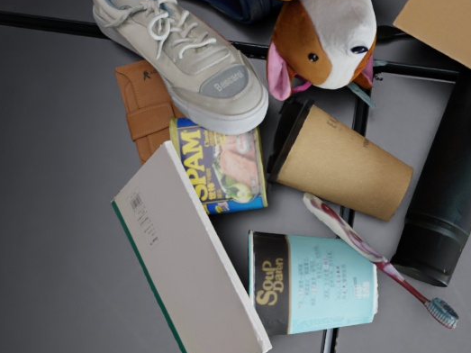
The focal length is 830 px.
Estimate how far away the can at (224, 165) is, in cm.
80.4
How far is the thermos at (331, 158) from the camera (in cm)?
81.5
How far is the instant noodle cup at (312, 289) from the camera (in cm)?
79.3
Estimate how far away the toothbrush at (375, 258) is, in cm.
76.0
